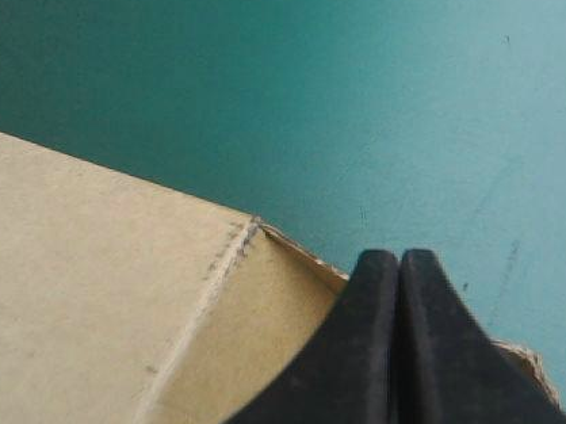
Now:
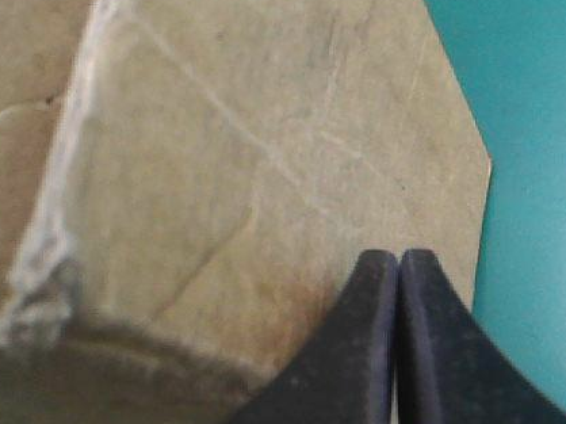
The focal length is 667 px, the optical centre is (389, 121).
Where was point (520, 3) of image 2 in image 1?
[316, 205]
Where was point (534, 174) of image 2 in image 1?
hidden
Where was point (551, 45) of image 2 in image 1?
[340, 232]
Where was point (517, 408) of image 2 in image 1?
on the gripper
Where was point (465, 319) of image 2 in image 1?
on the gripper
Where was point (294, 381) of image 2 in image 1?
on the gripper
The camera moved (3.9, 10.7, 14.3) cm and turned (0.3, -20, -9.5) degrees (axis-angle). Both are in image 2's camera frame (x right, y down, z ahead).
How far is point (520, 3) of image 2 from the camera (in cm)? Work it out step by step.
Same point in image 1: (316, 205)
Lens distortion: small
Without the rotation = (316, 205) rotated by (-0.3, 20, 9.5) degrees = (537, 216)
Disparity in y = 216 - 3 = 213 px
Pixels from centre = 216 - 121 = 95 px
Depth = (focal length · move down - pixels from centre · move ahead) / disparity = (667 · 10.7 - 95 · 14.3) / 213 = (7136.9 - 1358.5) / 213 = 5778.4 / 213 = 27.1 cm
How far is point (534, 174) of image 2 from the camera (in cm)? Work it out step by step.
Same point in image 1: hidden, so can't triangulate
Depth by eye ≈ 24.0 cm
